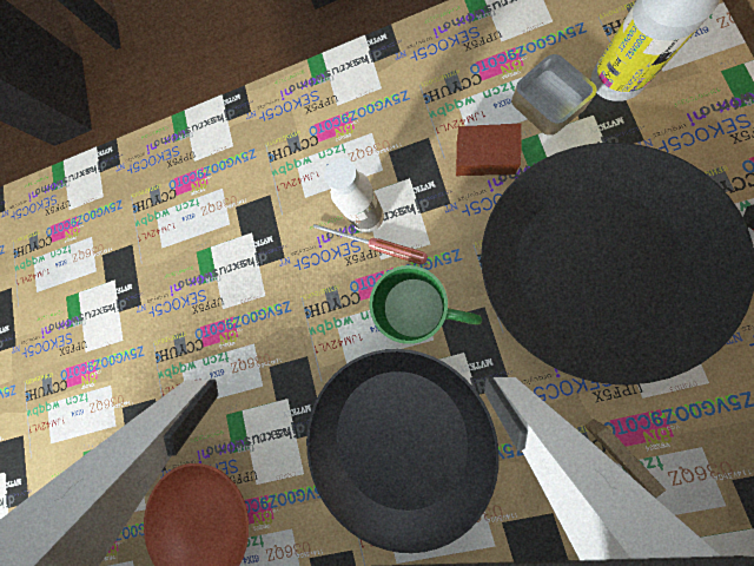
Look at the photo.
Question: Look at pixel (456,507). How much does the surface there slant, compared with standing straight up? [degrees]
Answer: ~50°

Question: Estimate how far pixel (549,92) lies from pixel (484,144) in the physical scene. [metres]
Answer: ~0.110 m

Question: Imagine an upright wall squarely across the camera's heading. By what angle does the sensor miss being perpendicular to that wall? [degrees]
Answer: ~12°

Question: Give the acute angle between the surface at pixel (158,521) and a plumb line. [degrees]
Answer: ~43°

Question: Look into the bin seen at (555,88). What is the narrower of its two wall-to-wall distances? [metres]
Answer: ~0.054 m

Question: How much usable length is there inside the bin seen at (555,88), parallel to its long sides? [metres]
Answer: ~0.064 m

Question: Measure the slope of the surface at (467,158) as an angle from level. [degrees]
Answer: ~0°

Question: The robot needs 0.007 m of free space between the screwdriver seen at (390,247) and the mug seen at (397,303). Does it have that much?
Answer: Yes

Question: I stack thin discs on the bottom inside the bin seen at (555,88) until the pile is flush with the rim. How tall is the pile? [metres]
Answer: ~0.020 m

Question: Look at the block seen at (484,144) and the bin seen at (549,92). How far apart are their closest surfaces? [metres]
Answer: ~0.024 m

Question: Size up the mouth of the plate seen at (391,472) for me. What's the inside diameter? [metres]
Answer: ~0.202 m

